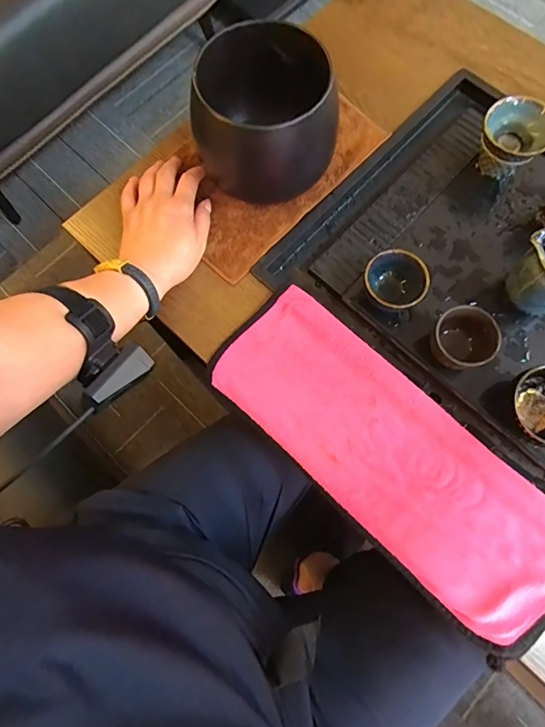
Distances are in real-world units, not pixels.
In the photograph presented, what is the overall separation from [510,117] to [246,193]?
30.1cm

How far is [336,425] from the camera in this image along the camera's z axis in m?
0.406

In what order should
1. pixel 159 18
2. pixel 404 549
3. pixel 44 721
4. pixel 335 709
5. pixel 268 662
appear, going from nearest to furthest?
1. pixel 44 721
2. pixel 268 662
3. pixel 404 549
4. pixel 335 709
5. pixel 159 18

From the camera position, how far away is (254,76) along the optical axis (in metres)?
0.442

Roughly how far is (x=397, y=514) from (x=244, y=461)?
0.548 ft

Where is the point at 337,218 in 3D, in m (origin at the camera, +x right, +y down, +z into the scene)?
(0.079, -0.174, 0.495)

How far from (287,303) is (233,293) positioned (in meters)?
0.060

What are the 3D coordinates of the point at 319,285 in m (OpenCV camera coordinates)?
(0.054, -0.089, 0.469)

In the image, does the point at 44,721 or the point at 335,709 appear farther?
the point at 335,709

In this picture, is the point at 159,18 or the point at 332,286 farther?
the point at 159,18

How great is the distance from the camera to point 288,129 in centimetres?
36.5

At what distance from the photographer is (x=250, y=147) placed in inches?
15.17

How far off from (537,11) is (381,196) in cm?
135.7

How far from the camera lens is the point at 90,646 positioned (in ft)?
0.609

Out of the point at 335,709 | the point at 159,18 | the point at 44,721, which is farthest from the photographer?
the point at 159,18

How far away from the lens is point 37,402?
30.8 centimetres

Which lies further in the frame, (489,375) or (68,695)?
(489,375)

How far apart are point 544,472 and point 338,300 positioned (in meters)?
0.274

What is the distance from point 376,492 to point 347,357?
0.438 feet

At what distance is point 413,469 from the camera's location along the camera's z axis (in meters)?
0.391

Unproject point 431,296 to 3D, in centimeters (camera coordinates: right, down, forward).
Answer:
(17.5, -7.4, 45.3)

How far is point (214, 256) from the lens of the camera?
0.458 meters

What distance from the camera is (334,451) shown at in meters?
0.397
